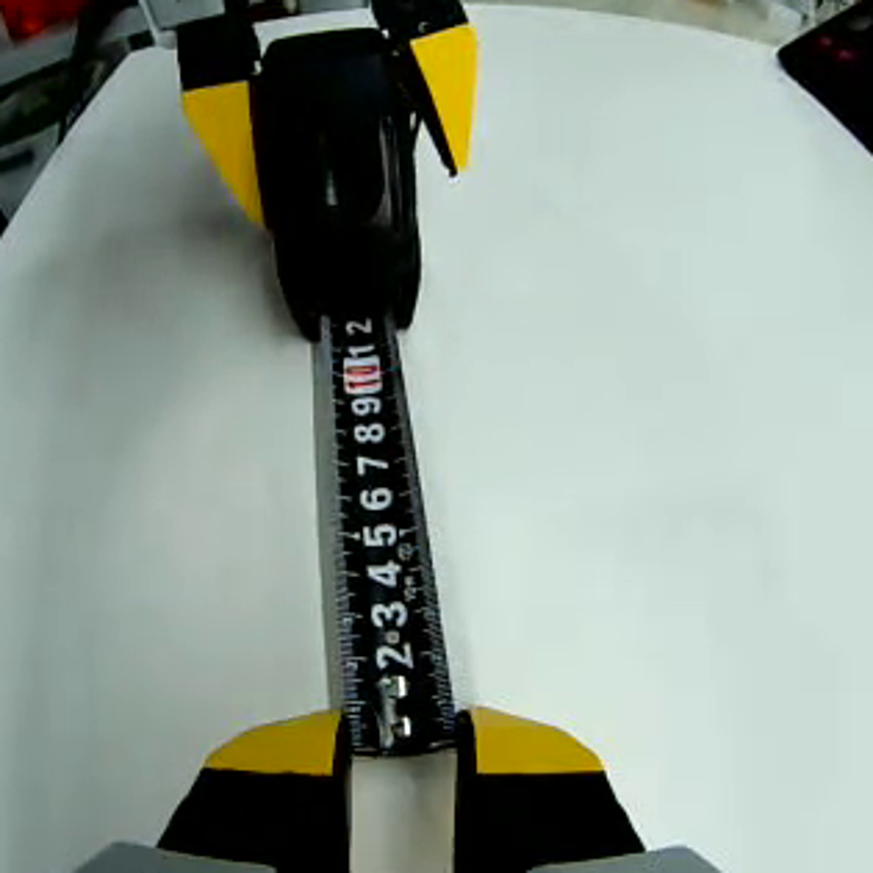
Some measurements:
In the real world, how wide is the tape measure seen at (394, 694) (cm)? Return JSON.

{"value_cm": 2.4}

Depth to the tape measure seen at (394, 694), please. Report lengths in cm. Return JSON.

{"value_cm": 11.7}

